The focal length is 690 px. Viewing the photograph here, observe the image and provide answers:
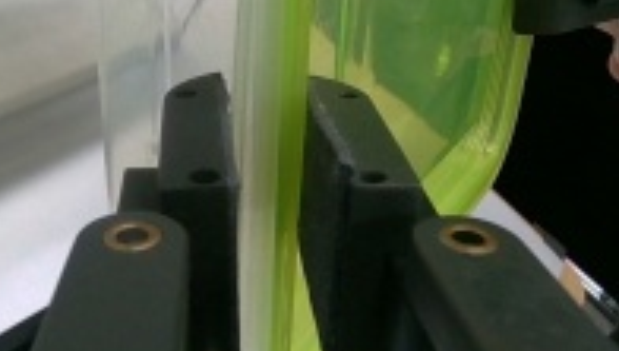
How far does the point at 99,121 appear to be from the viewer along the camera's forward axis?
0.374 metres

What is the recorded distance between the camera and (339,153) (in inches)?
3.56

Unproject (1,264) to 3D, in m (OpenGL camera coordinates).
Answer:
(-0.139, -0.040, -0.294)

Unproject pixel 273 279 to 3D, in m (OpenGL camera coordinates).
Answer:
(-0.006, -0.016, -0.108)

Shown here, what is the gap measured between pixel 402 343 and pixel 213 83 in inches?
2.18

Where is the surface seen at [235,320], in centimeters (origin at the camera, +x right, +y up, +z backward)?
(-1.0, -1.9, -8.9)

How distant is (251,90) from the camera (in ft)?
0.332

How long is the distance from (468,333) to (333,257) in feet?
0.088

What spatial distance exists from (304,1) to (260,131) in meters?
0.020

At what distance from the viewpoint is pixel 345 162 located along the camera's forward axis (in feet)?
0.290

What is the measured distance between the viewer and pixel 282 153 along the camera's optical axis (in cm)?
10.3

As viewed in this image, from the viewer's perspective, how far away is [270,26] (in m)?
0.097

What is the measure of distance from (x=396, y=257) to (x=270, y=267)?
2.7 centimetres

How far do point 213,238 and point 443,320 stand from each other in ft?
0.095

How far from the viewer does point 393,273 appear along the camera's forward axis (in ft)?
0.282

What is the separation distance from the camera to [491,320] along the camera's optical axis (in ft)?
0.220

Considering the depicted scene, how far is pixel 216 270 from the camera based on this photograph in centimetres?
8.5

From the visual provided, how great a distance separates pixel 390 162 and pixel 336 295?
0.060 ft
